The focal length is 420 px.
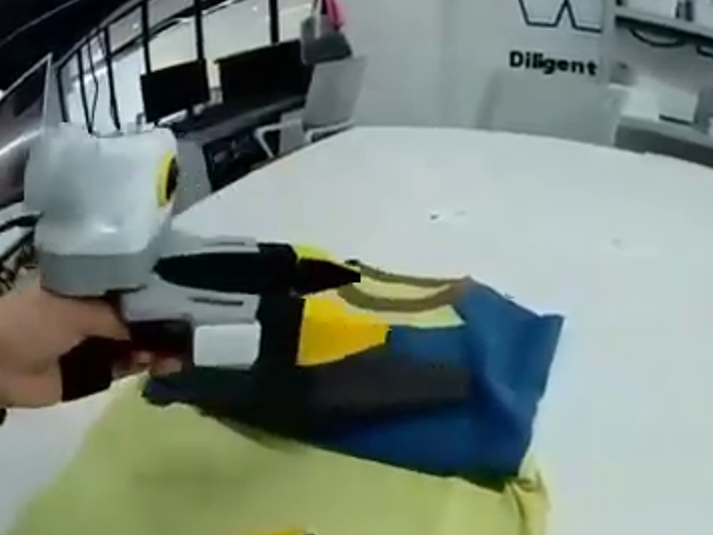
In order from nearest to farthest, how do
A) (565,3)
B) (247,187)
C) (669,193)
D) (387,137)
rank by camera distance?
(669,193) < (247,187) < (387,137) < (565,3)

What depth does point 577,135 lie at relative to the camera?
1088 millimetres

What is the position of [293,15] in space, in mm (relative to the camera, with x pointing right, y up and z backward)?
(-702, 2275, -3309)

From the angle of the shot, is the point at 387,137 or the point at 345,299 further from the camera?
the point at 387,137

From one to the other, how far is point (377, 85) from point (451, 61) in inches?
20.56

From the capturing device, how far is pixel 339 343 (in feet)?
0.70

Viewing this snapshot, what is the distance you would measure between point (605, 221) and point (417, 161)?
15.53 inches

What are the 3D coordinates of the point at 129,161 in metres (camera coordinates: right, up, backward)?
(-0.105, 0.052, -0.169)

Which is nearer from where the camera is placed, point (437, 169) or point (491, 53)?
point (437, 169)

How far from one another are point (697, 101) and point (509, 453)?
8.831 feet

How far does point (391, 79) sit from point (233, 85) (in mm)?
1672

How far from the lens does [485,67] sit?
240.0 centimetres

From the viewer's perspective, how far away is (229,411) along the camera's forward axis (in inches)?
11.32

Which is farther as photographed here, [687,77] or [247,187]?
[687,77]

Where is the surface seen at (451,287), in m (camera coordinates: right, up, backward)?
(0.087, -0.018, -0.379)

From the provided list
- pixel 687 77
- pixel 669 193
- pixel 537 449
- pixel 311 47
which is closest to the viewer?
pixel 537 449

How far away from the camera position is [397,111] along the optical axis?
275.9 centimetres

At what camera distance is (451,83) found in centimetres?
253.6

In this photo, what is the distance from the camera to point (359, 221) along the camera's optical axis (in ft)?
1.82

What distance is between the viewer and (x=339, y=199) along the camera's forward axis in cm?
64.5

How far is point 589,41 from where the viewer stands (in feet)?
6.65

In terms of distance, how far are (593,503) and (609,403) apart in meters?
0.08

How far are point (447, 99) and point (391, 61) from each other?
465 mm
